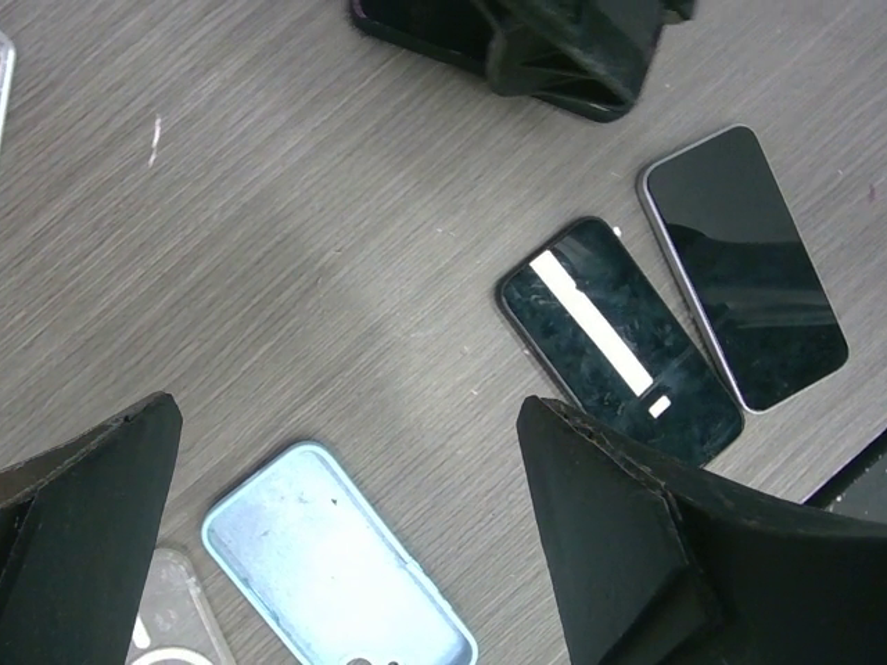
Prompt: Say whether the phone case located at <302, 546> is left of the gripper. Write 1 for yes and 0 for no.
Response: 1

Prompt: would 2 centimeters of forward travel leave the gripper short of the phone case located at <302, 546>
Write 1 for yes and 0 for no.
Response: 1

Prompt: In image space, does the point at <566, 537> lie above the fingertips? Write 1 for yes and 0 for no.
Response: 0

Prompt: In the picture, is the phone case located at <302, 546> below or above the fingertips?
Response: below

